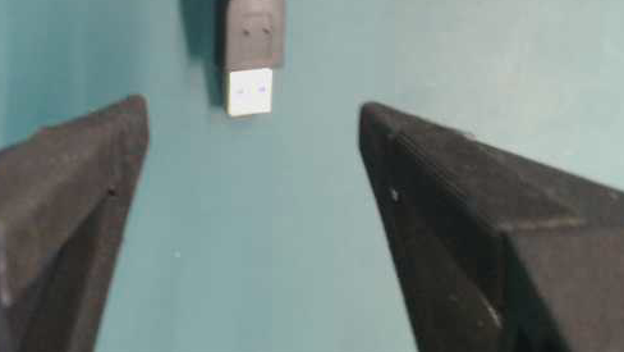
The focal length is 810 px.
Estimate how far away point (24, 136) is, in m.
0.204
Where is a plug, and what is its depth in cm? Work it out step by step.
Position in the image: (256, 9)
Edges: (225, 38), (283, 38)
Apparent span = 283 - 225 = 58 px
Real span ≈ 1.4 cm
Depth = focal length × real span / apparent span = 810 × 1.4 / 58 = 19.6 cm
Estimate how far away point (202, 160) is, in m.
0.217
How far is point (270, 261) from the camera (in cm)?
22.7
